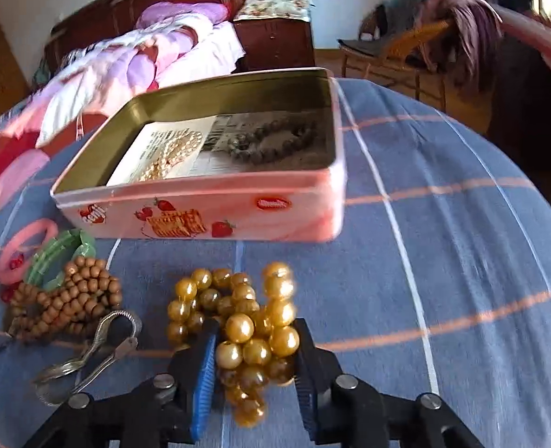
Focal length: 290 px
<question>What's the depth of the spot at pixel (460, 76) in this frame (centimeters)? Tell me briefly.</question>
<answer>The depth is 73.4 cm.</answer>
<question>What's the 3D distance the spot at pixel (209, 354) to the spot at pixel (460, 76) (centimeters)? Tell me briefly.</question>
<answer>108.7 cm</answer>
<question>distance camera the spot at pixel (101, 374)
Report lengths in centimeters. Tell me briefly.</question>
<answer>It's about 11.3 cm away.</answer>
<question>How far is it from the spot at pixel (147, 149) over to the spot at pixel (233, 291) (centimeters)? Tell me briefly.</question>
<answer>19.4 cm</answer>
